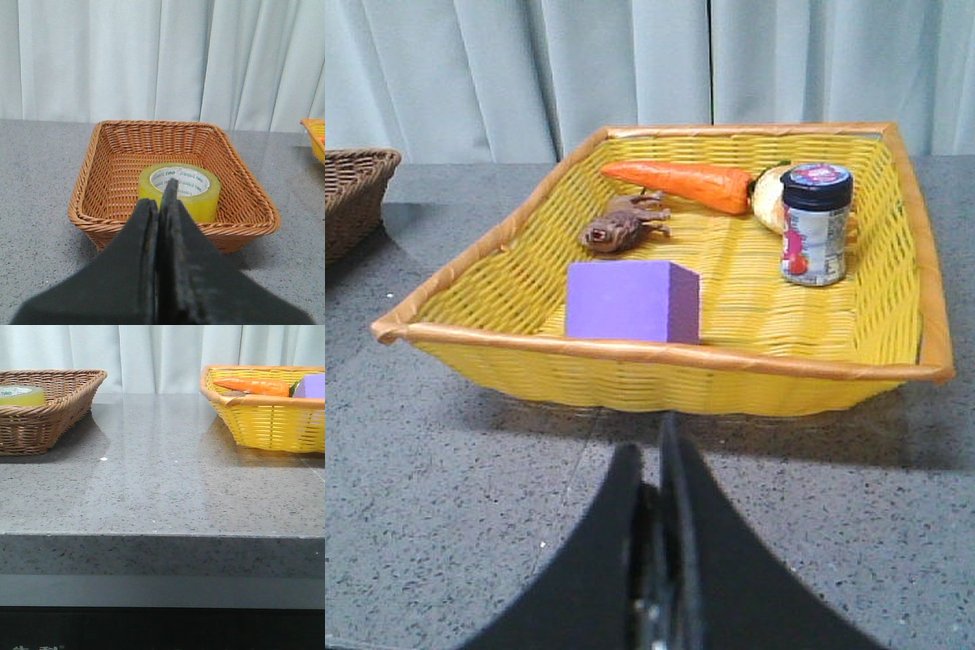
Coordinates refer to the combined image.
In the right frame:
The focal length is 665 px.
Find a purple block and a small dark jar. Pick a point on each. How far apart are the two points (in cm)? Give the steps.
Purple block: pixel (628, 302), depth ≈ 34.7 cm
Small dark jar: pixel (816, 223), depth ≈ 46.3 cm
Difference across the image ≈ 13.8 cm
Depth difference = 46.3 - 34.7 = 11.6 cm
Distance = √(difference across the image² + depth difference²) = √(13.8² + 11.6²) = 18.0 cm
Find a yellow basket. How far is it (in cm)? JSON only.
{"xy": [676, 366], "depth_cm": 32.6}
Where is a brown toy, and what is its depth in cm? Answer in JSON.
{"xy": [620, 223], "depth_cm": 54.9}
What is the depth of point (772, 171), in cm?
55.8
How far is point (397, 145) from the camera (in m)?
0.869
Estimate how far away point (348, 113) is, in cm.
87.2
